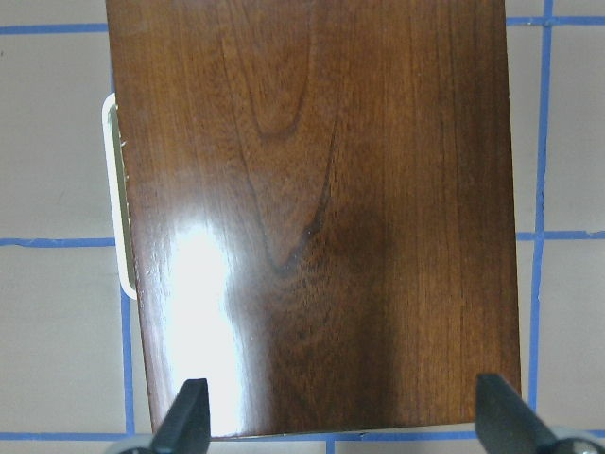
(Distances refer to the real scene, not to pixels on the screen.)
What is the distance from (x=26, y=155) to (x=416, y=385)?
1.612ft

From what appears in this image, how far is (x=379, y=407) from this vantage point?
1.022ft

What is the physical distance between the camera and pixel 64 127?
1.667ft

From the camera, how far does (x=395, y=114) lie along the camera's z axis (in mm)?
296

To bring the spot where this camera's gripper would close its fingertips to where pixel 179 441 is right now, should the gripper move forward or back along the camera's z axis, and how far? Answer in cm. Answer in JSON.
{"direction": "back", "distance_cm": 4.7}

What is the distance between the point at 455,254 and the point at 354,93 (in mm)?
131

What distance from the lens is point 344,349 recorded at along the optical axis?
1.012ft

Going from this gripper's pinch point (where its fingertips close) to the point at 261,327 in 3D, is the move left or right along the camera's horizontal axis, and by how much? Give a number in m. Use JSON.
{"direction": "left", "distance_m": 0.043}

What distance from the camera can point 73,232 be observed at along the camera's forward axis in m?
0.515

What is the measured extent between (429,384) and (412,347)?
0.029 meters

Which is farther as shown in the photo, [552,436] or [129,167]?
[129,167]

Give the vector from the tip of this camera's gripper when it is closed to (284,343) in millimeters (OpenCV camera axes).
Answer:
(-27, 23, 147)

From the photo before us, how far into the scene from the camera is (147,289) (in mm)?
299

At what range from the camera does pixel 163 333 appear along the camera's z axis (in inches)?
11.88

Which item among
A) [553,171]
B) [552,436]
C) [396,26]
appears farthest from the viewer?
[553,171]

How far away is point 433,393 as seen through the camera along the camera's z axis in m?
0.311

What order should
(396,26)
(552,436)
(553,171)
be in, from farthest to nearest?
(553,171) → (396,26) → (552,436)

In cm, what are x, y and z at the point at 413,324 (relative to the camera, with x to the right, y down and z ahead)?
(7.6, 6.7, 30.7)

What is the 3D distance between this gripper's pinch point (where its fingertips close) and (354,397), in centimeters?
16.5

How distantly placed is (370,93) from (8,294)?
0.487 metres

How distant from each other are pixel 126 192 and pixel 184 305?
86mm

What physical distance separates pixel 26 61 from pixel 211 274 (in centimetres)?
39.6

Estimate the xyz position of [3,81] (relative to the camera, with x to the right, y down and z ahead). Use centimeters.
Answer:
(-35.0, -17.0, 50.5)

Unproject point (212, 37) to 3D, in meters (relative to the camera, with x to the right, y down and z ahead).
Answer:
(-0.062, -0.127, 0.291)

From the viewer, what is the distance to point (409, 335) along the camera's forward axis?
308mm

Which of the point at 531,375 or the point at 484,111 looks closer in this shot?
the point at 484,111

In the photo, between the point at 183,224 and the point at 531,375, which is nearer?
the point at 183,224
